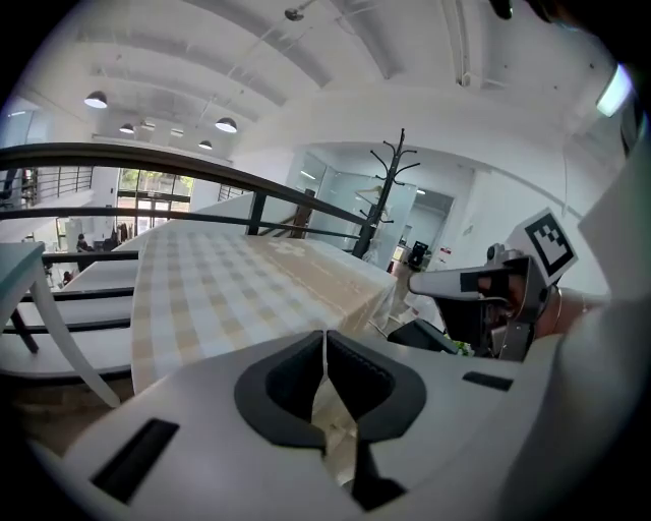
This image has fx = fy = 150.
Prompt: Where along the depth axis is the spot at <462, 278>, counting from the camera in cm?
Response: ~11.7 centimeters

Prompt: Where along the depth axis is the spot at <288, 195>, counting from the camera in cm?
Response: ~73.9 centimeters

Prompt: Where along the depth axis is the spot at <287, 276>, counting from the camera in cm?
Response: ~45.3 centimeters

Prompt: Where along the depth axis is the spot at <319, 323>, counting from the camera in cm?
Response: ~31.1 centimeters

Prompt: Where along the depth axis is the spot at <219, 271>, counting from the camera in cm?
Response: ~35.1 centimeters

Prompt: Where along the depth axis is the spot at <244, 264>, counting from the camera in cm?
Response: ~43.2 centimeters

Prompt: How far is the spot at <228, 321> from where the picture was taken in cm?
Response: ~23.2 centimeters

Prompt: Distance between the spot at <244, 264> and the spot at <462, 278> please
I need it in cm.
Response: ~48.9 centimeters

